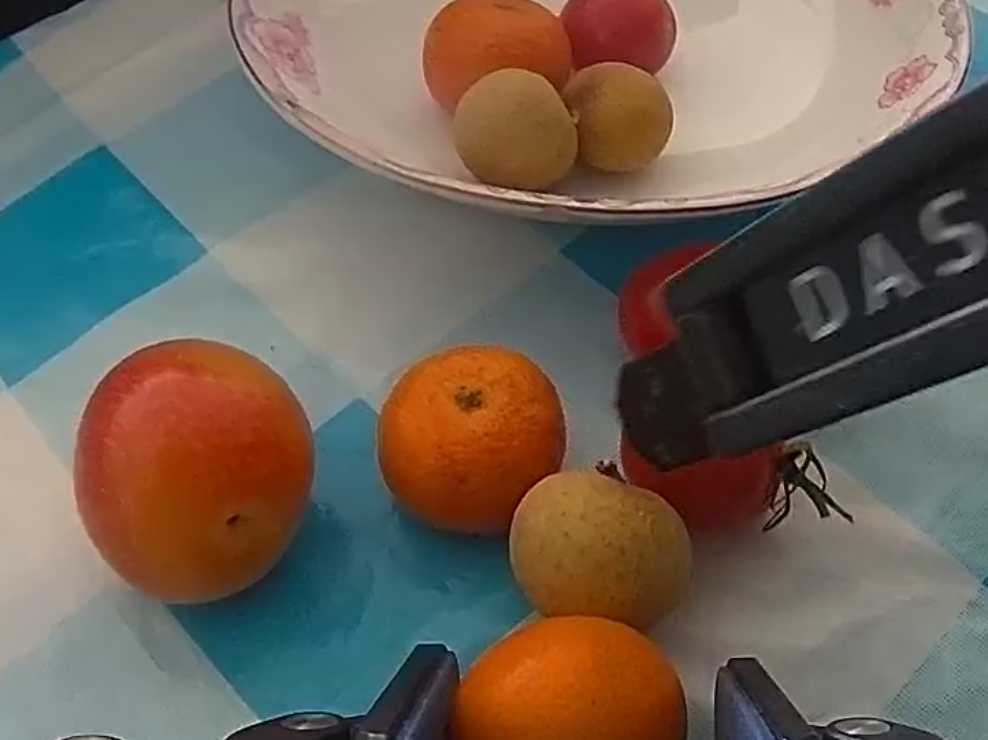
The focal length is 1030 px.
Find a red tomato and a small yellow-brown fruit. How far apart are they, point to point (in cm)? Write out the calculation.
Red tomato: pixel (724, 493), depth ≈ 17.6 cm
Small yellow-brown fruit: pixel (595, 543), depth ≈ 16.0 cm
Difference across the image ≈ 2.3 cm
Depth difference = 17.6 - 16.0 = 1.6 cm
Total distance = √(difference across the image² + depth difference²) = √(2.3² + 1.6²) = 2.8 cm
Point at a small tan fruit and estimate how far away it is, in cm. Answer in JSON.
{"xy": [626, 116], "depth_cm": 21.2}
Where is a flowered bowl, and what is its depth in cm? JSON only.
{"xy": [823, 30], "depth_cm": 25.9}
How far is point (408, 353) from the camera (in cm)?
20.8
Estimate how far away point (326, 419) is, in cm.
19.8
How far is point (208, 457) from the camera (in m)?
0.153
